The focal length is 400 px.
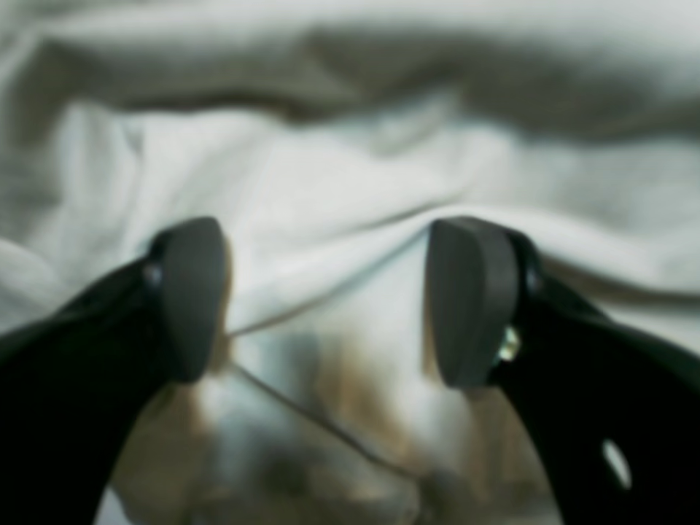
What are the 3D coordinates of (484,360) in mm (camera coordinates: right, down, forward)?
(27, 20, 82)

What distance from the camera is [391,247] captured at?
10.8 cm

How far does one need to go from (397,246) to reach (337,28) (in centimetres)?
5.5

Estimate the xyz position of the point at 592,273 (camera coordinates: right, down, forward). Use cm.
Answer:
(6.1, 0.3, 10.3)

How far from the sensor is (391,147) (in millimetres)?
107

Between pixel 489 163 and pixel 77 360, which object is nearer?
pixel 77 360

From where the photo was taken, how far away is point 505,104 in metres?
0.098

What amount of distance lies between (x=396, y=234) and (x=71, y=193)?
9.9 centimetres

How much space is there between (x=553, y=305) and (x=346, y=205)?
5.6cm

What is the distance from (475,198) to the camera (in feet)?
0.348

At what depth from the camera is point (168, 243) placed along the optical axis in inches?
3.16

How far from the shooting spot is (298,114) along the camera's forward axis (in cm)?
10.7

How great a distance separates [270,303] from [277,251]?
0.015 metres

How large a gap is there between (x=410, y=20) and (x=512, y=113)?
33 millimetres

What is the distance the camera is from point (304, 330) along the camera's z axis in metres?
0.117

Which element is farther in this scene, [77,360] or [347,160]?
[347,160]

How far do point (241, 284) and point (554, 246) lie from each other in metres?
0.085

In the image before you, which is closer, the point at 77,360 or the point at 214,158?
the point at 77,360

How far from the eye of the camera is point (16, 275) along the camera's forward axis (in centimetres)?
12.4

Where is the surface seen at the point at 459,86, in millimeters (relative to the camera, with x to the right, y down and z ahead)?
(26, -43, 98)

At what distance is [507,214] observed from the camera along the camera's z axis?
0.344ft
